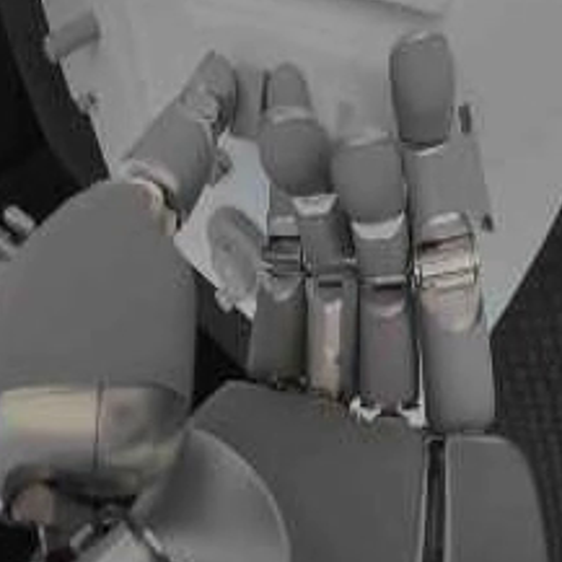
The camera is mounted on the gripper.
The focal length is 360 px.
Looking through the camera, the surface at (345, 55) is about 11 centimetres away.
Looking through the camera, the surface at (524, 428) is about 16 centimetres away.
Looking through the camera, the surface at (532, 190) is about 10 centimetres away.
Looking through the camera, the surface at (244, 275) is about 21 centimetres away.
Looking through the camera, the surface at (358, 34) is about 10 centimetres away.
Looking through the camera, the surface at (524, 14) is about 7 centimetres away.
